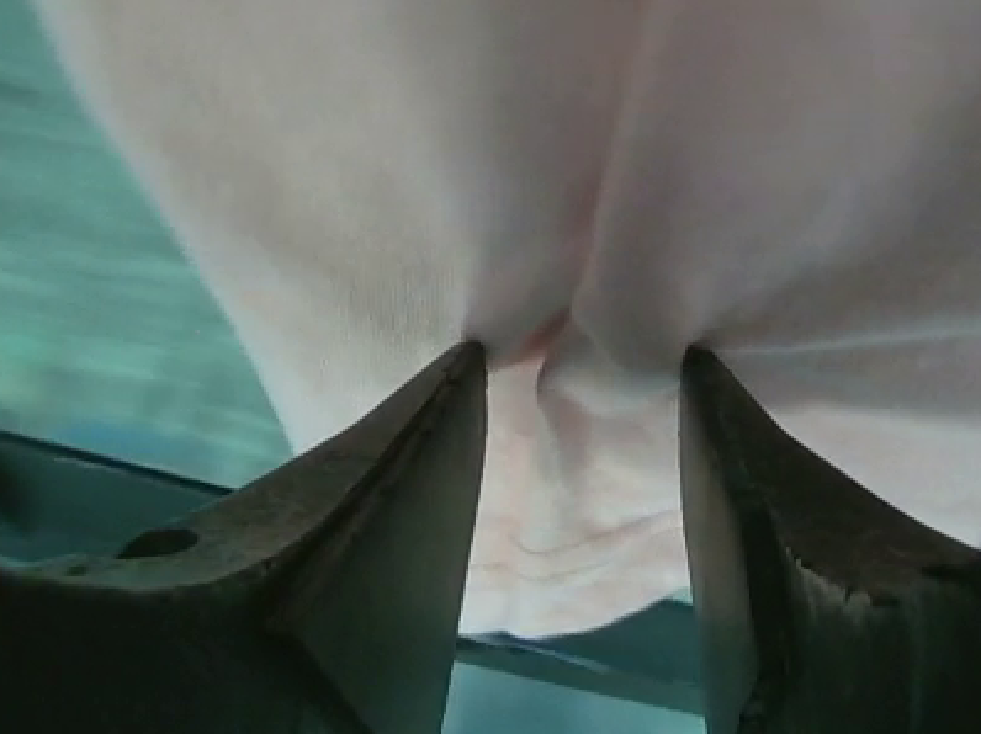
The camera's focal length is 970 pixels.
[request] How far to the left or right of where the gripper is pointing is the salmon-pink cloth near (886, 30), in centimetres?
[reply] 3.2 cm right, approximately.
